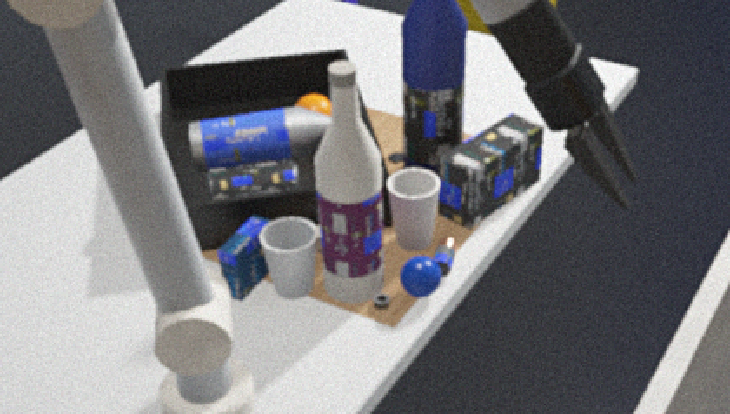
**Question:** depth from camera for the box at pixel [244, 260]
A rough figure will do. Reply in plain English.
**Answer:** I'd estimate 120 cm.

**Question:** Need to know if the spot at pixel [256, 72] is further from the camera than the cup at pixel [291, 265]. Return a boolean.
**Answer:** true

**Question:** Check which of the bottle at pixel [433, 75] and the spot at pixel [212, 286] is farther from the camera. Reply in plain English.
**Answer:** That would be the bottle at pixel [433, 75].

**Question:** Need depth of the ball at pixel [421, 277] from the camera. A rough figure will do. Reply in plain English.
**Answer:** Looks like 118 cm.

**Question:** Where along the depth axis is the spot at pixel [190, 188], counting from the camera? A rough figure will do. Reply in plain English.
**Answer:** It's about 143 cm away.

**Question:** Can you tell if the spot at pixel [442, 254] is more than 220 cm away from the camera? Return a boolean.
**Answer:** false

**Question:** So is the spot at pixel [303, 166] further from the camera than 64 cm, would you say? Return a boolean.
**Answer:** true

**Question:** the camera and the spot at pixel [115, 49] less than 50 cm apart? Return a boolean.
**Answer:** false

